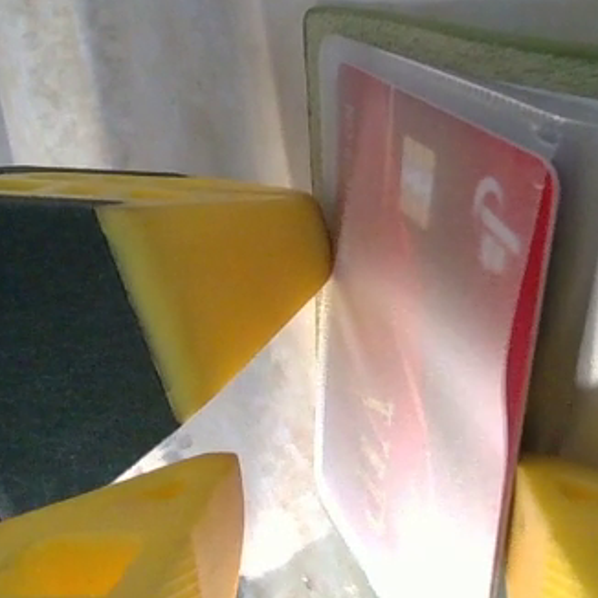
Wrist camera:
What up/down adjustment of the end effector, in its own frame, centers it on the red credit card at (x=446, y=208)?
Move 1.3 in up.
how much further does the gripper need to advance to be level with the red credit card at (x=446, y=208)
Looks like 0.7 in.
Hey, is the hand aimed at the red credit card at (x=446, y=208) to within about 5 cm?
Yes
